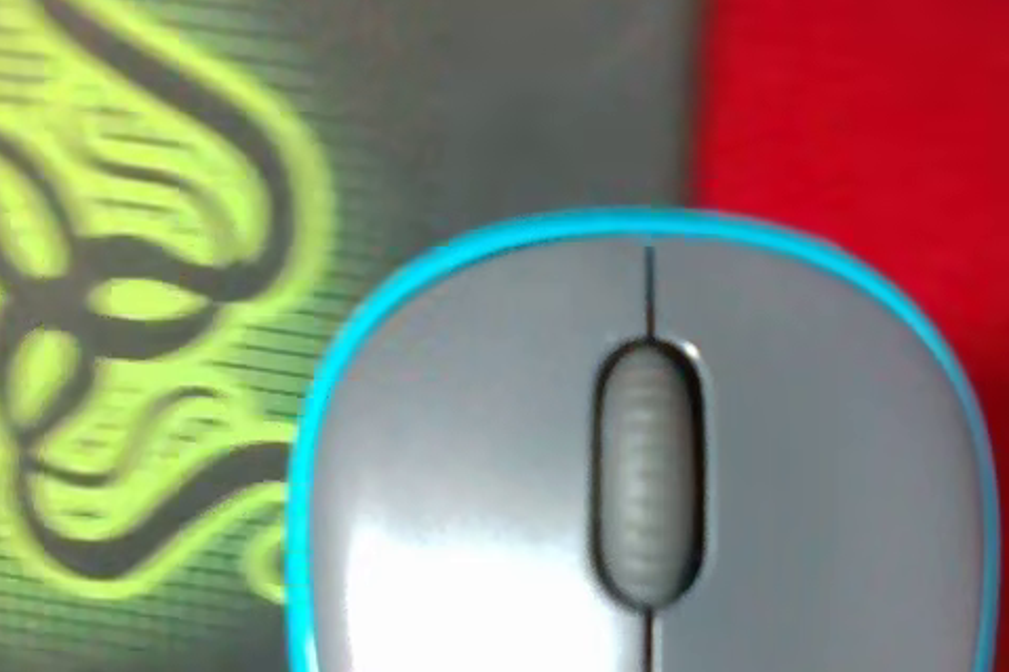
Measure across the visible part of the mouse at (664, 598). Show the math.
Physical size ≈ 5.8 cm
Edge pixels: (287, 598), (997, 598)
Size in the image = 997 - 287 = 710 px
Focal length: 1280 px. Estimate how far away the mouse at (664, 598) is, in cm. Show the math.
Distance = focal length · physical size / size in the image = 1280 · 5.8 / 710 = 10.5 cm
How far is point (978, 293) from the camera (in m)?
0.20
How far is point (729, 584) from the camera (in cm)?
10.0
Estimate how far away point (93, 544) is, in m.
0.23
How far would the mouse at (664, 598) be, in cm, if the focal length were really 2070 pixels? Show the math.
Distance = focal length · physical size / size in the image = 2070 · 5.8 / 710 = 16.9 cm
